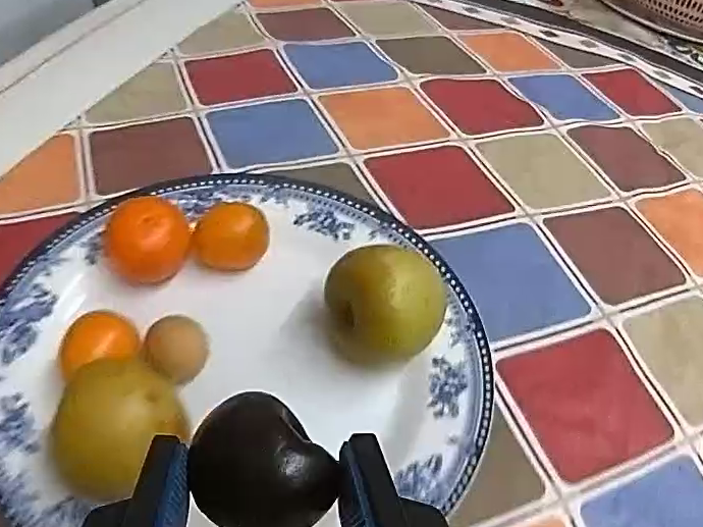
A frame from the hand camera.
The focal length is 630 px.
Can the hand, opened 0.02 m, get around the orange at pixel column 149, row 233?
no
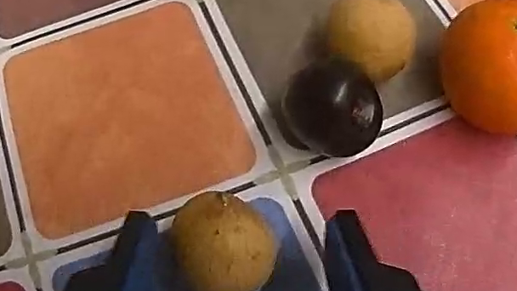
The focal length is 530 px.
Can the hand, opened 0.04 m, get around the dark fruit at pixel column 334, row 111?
yes
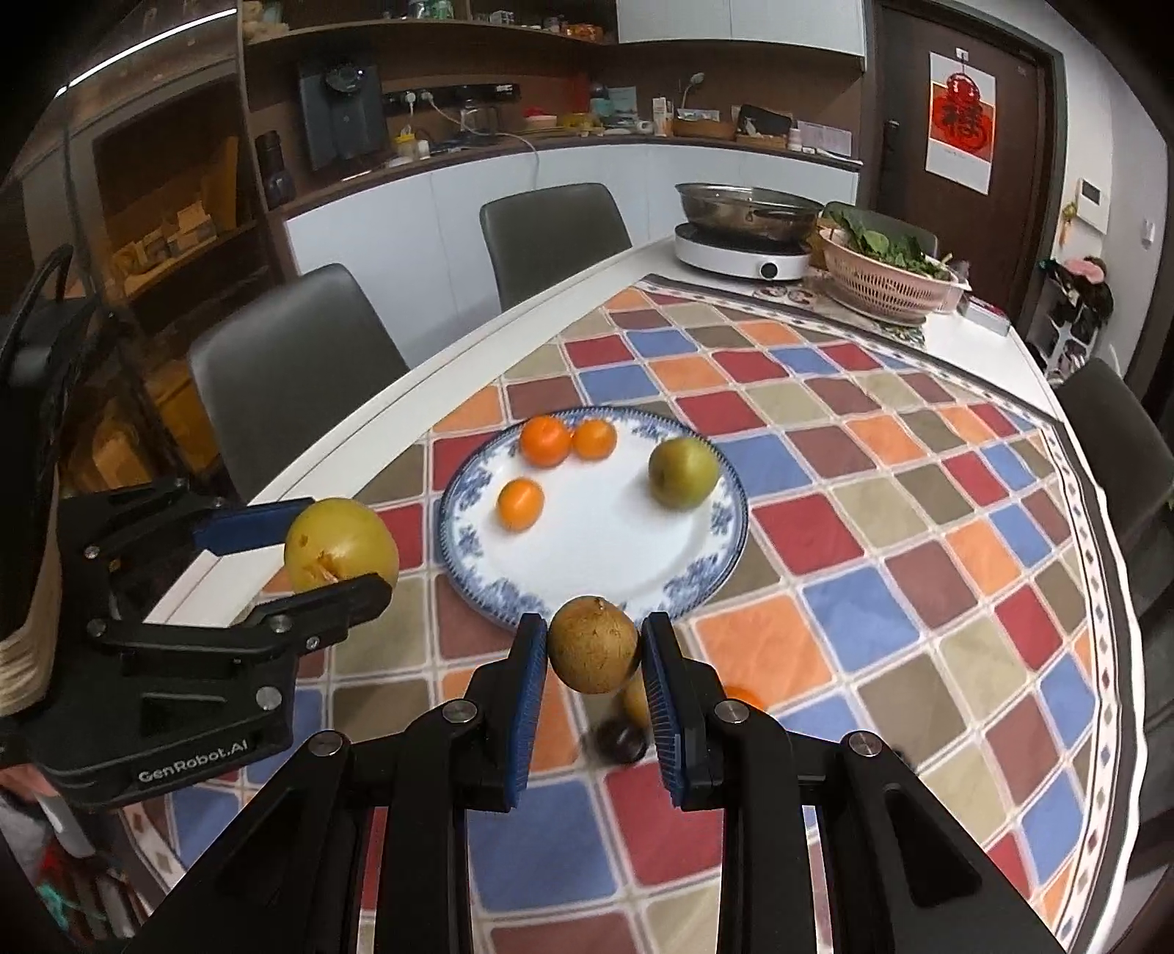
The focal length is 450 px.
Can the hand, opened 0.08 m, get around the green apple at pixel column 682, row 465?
yes
